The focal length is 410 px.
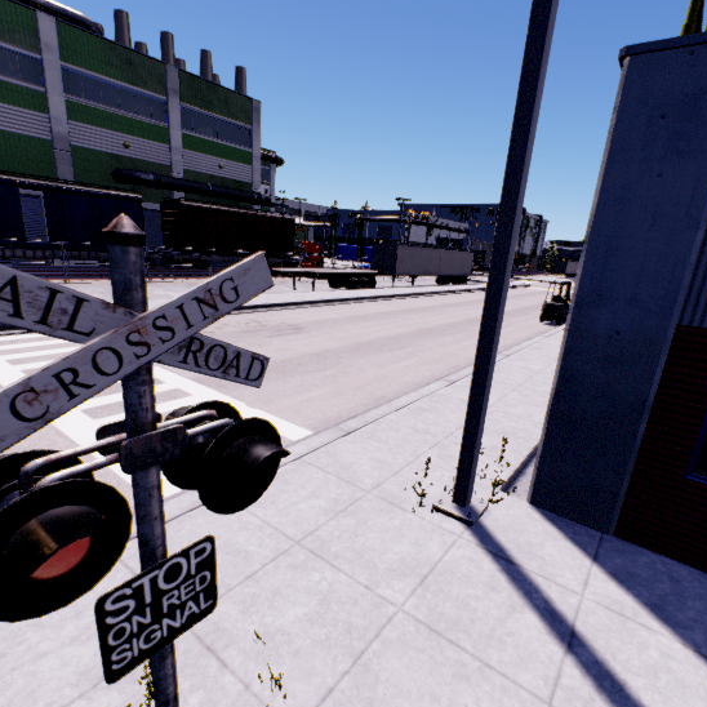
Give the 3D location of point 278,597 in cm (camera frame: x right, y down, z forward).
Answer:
(-65, 214, 351)

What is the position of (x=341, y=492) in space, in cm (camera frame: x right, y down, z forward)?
(-15, 177, 513)

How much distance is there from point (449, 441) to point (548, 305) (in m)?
18.1

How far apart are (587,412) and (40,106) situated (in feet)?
119

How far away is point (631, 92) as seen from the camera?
3941 mm

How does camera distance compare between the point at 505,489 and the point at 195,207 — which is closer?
the point at 505,489

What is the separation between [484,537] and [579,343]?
240 centimetres

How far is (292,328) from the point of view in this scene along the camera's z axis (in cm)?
1621

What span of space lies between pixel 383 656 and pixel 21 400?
3.10m

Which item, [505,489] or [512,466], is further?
[512,466]

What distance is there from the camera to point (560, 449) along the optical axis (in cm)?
477

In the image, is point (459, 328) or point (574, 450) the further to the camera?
point (459, 328)

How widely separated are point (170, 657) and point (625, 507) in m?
4.91

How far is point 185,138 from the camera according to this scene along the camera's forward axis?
35.3m

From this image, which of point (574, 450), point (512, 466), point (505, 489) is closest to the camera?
point (574, 450)

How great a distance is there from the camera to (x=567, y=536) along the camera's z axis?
14.8 feet

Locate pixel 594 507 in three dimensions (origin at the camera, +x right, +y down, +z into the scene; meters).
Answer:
(2.82, 1.82, 4.63)

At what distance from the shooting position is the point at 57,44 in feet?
91.4

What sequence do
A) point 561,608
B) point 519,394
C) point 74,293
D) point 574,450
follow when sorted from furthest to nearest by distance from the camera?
point 519,394, point 574,450, point 561,608, point 74,293

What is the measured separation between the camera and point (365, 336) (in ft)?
51.8

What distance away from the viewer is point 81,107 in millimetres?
29601

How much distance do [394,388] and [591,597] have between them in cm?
659

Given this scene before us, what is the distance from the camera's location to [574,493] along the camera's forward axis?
4738 millimetres
